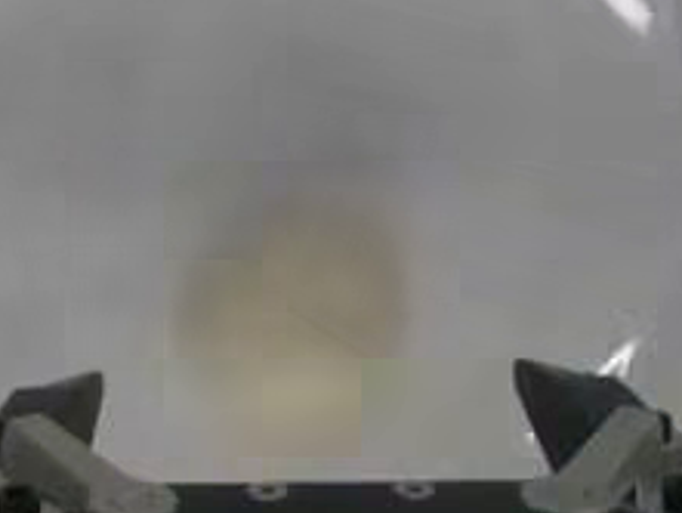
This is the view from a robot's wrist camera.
Operator: How far is the spot at pixel column 319, row 301 from me, looking through this camera in centimetres? Reply in plain English.
Robot: The range from the camera to the spot at pixel column 319, row 301 is 37.2 cm.
Operator: What distance is the spot at pixel column 356, row 474 from the camera at in centimetres? Reply in plain English.
Robot: The camera is separated from the spot at pixel column 356, row 474 by 38.6 cm.
Operator: which of the spot at pixel column 13, row 347 and the spot at pixel column 495, row 174 does the camera see from farther away
Reply in plain English.
Robot: Checking the spot at pixel column 13, row 347 against the spot at pixel column 495, row 174, the farther from the camera turns out to be the spot at pixel column 495, row 174.
Operator: What's the depth to the spot at pixel column 334, row 140 in centimetres? Reply in plain English.
Robot: The z-distance from the camera to the spot at pixel column 334, row 140 is 36.6 cm.
Operator: Depth reading at the spot at pixel column 427, row 47 in centimetres? Reply in plain English.
Robot: From where the picture was taken, the spot at pixel column 427, row 47 is about 37.4 cm away.
Operator: How far into the scene is the spot at pixel column 115, row 338, counting from the camera in centimetres? Reply in plain English.
Robot: The camera's distance to the spot at pixel column 115, row 338 comes out to 34.5 cm.
